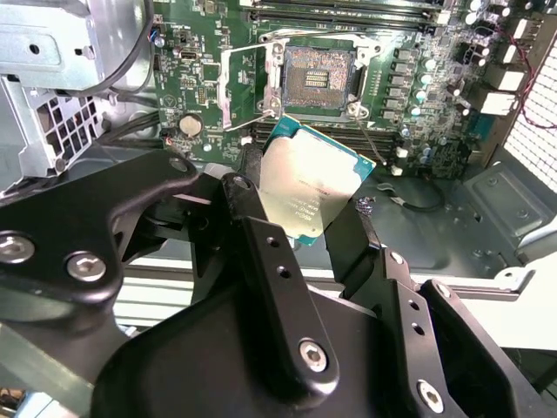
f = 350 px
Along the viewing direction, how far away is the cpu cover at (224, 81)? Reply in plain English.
The distance between the camera and the cpu cover at (224, 81) comes out to 255 millimeters.

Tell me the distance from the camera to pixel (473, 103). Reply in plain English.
The picture puts pixel (473, 103) at a depth of 299 millimeters.

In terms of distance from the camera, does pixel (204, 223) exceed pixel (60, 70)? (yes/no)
No.

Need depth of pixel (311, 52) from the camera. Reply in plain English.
The depth of pixel (311, 52) is 285 millimeters.

